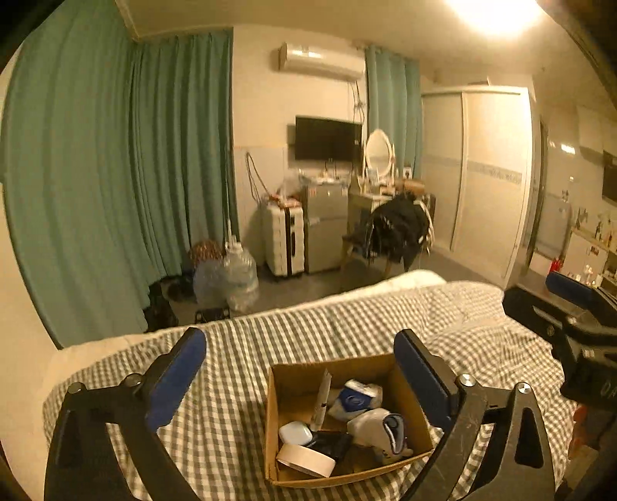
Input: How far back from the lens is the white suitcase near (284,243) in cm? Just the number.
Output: 192.2
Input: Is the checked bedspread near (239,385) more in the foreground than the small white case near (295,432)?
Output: No
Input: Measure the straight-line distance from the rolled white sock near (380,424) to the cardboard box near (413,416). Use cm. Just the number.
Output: 7.5
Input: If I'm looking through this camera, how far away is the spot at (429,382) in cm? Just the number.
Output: 7.6
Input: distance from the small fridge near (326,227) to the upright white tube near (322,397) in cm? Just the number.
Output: 180.4
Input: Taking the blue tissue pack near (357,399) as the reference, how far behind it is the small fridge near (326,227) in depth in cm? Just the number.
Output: 171.1
